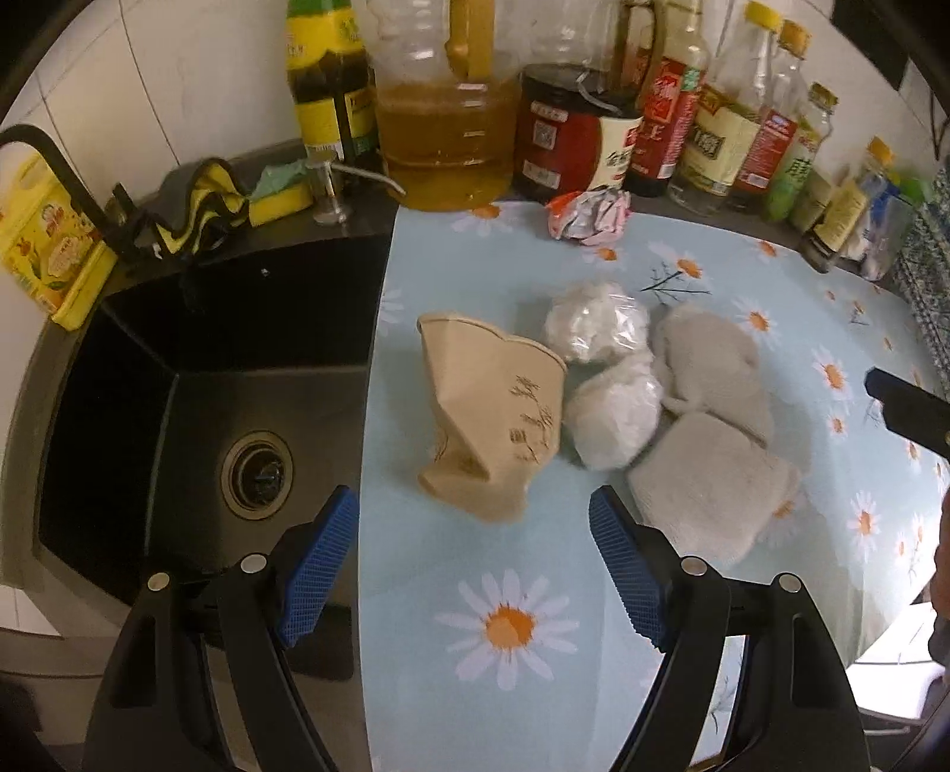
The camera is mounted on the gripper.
Measure the crushed paper cup at pixel <493, 416> for me, longest side.
1) 5.2 cm
2) 12.2 cm
3) 8.0 cm
4) 3.4 cm
3)
Please estimate how far the flower-print bench at pixel <511, 683> lies from the pink crumpled wrapper at pixel <588, 217>.
1) 90.0 cm
2) 16.6 cm
3) 51.3 cm
4) 29.2 cm
4)
